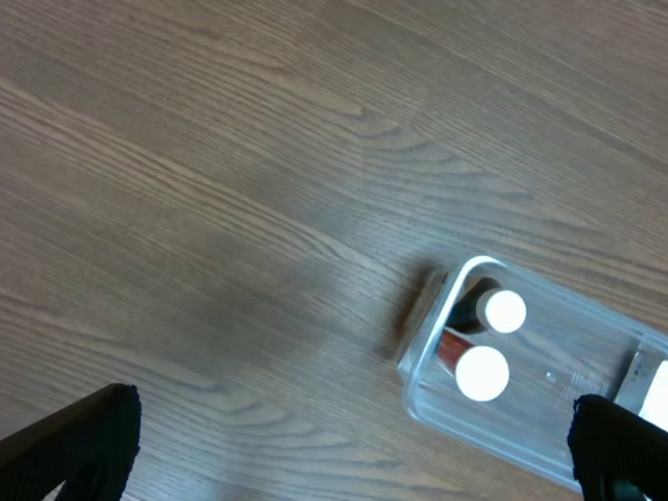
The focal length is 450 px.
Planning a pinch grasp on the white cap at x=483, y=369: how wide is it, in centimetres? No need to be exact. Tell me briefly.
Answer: The width across the white cap at x=483, y=369 works out to 4 cm.
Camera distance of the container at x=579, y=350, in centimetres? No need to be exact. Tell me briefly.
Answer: The container at x=579, y=350 appears at a camera distance of 44 cm.
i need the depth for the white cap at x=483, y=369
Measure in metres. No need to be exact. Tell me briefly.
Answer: The distance from the camera to the white cap at x=483, y=369 is 0.28 m.
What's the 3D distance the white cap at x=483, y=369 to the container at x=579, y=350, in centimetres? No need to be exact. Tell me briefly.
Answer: distance from the white cap at x=483, y=369 to the container at x=579, y=350 is roughly 21 cm
